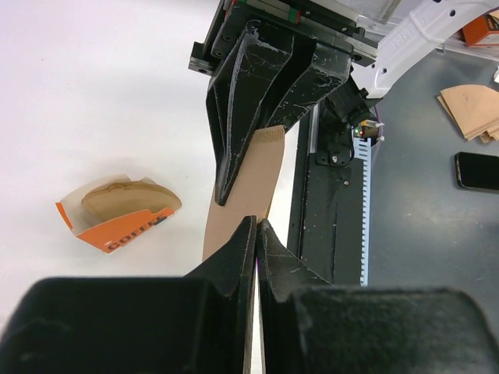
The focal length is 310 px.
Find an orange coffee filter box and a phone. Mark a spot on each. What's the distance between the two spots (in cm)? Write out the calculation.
Orange coffee filter box: pixel (110, 210), depth ≈ 44.2 cm
Phone: pixel (477, 171), depth ≈ 64.3 cm
Difference in the image plane ≈ 69.1 cm
Depth difference = 64.3 − 44.2 = 20.1 cm
Total distance = √(difference in the image plane² + depth difference²) = √(69.1² + 20.1²) = 72.0 cm
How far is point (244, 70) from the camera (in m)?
0.144
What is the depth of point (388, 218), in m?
0.596
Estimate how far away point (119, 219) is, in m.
0.419
